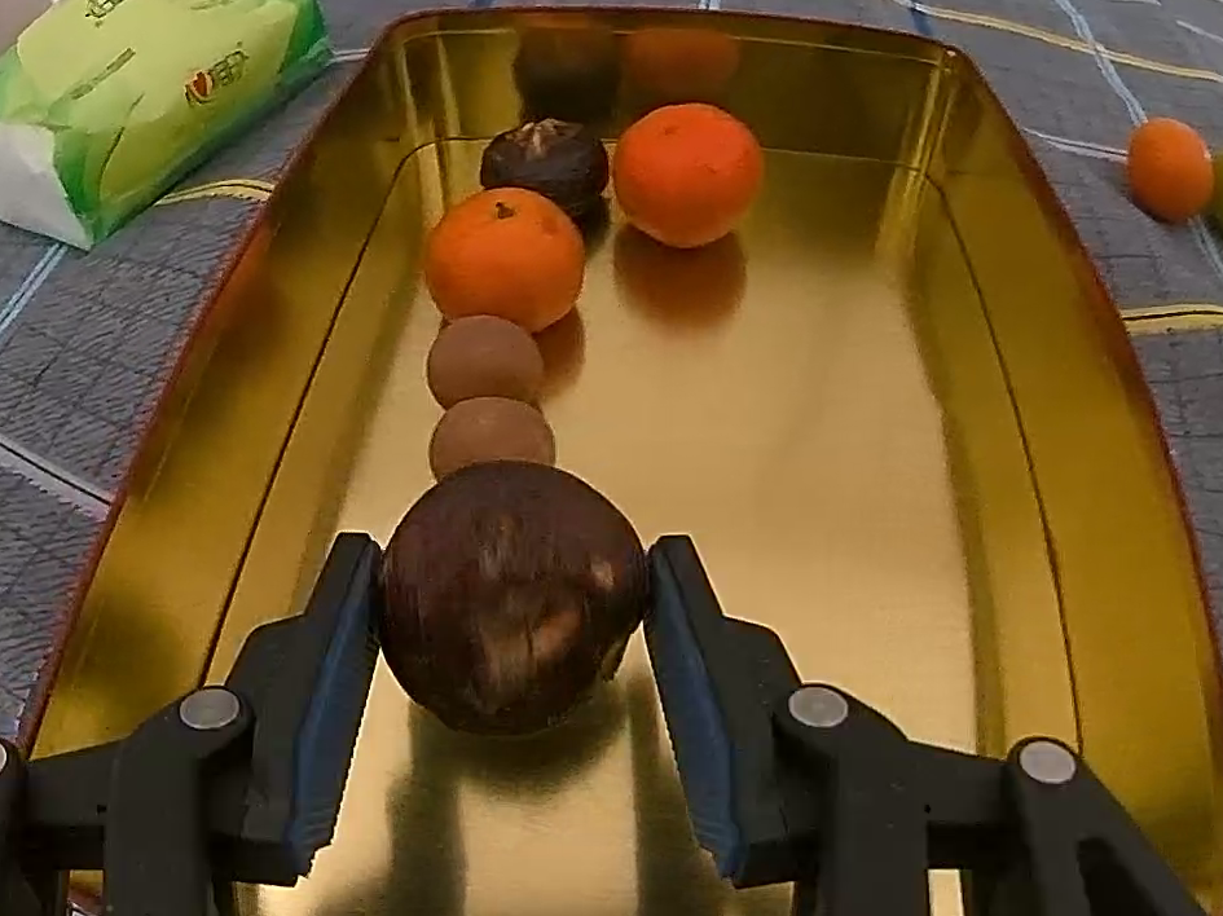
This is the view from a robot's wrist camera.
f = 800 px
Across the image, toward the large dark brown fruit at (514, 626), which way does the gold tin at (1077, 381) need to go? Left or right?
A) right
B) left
B

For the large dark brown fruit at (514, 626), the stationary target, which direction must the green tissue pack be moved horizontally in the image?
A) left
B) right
B

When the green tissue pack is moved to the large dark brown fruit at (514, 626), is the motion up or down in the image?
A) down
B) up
A

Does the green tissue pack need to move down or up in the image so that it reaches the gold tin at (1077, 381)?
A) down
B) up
A

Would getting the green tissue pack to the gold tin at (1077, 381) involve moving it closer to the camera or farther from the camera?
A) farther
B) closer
B

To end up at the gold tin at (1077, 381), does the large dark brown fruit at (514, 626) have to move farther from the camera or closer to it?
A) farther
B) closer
A

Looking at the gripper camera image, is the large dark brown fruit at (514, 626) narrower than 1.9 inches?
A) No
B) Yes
B

